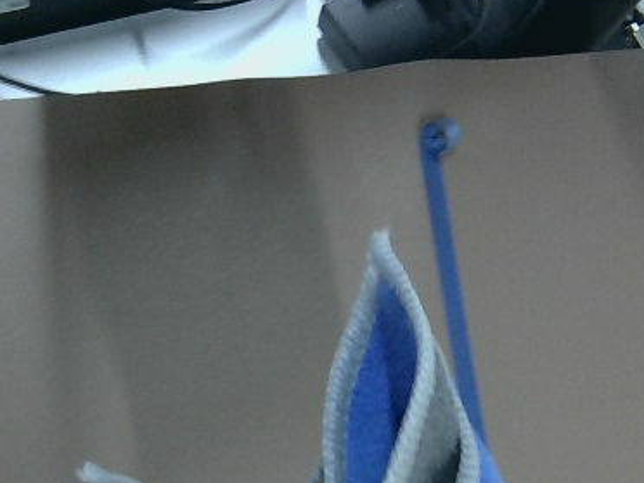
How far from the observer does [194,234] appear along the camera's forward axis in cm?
38.6

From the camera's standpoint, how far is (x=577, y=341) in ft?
1.306

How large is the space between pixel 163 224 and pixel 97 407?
0.300ft

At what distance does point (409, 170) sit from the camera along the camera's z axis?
408 millimetres

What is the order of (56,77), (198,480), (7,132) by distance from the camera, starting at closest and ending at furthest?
(198,480)
(7,132)
(56,77)

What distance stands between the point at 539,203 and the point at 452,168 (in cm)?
4.8

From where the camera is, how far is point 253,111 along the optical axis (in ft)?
1.328

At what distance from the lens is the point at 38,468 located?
351mm

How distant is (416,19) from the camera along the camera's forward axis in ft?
1.620

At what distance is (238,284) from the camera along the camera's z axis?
0.383 metres

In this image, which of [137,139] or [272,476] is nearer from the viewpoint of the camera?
[272,476]

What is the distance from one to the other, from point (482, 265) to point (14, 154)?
234 millimetres

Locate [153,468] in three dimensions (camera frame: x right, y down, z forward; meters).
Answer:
(-0.077, 0.103, 0.357)

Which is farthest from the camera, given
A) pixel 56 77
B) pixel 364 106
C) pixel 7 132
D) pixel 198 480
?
pixel 56 77

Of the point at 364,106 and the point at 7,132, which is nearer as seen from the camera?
the point at 7,132

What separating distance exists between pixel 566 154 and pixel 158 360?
23.3cm

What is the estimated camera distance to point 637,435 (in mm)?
390

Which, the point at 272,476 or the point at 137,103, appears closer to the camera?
the point at 272,476

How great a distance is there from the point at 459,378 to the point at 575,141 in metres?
0.141

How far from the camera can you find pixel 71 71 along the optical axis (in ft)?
1.623

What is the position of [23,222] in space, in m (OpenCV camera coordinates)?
(-0.141, -0.009, 0.376)

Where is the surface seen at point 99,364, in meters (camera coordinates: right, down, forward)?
(-0.103, 0.057, 0.365)

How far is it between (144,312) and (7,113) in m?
0.118
